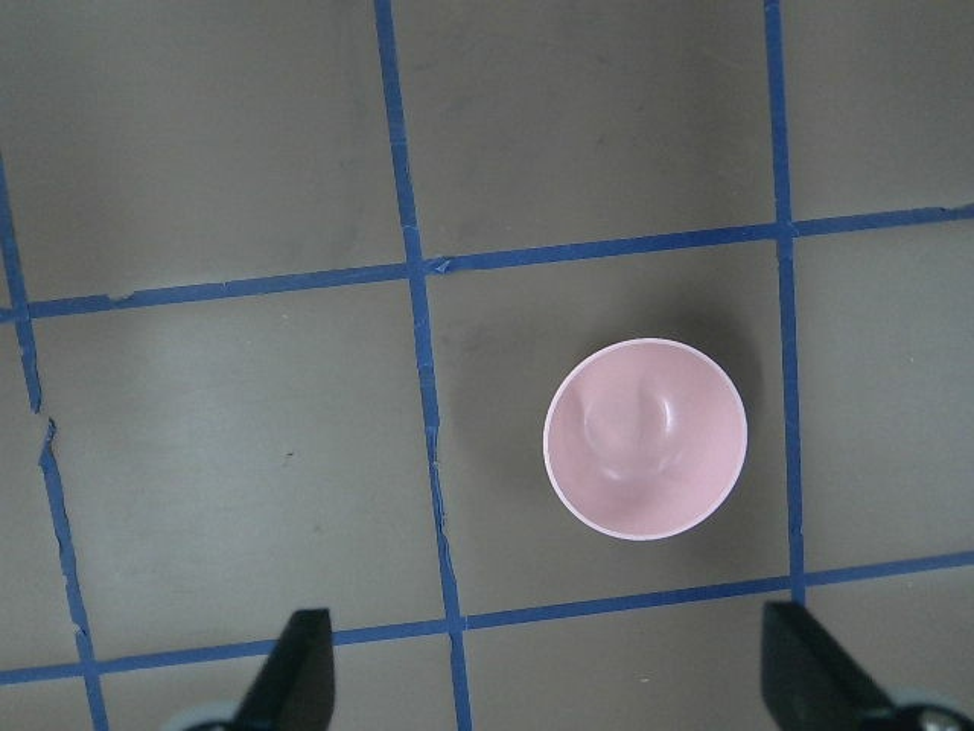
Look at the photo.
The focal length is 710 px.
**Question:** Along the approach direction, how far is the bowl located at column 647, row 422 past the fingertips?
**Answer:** Looks like 11.8 inches.

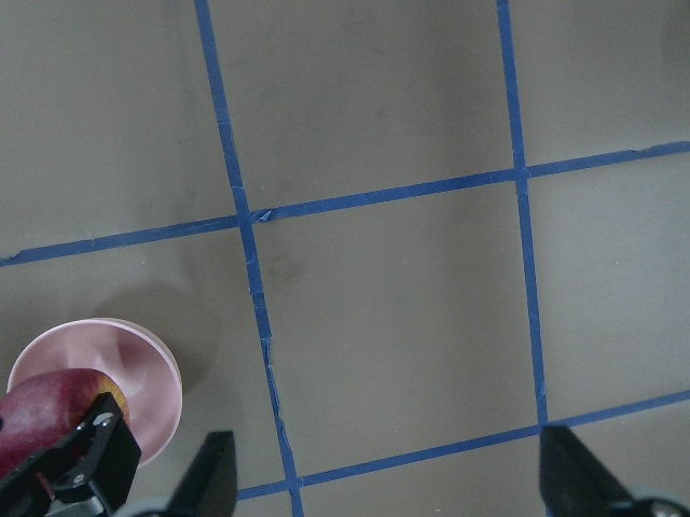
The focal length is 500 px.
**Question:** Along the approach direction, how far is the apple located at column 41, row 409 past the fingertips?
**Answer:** Looks like 4.6 inches.

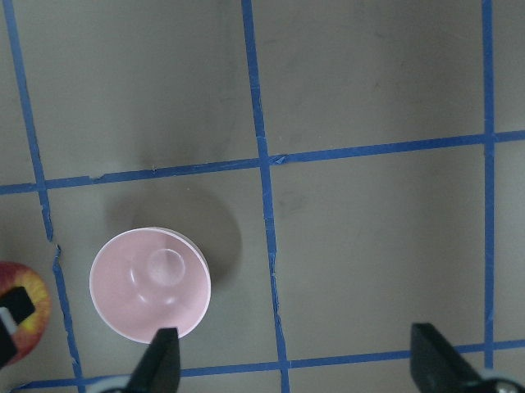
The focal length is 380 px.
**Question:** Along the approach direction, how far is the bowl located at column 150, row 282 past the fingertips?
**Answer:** Looks like 10.3 inches.

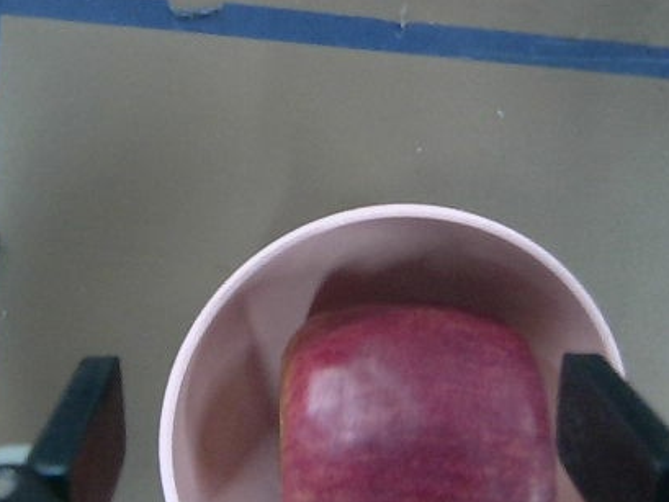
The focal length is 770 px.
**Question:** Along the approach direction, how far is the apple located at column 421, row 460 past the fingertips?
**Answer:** Looks like 0.6 inches.

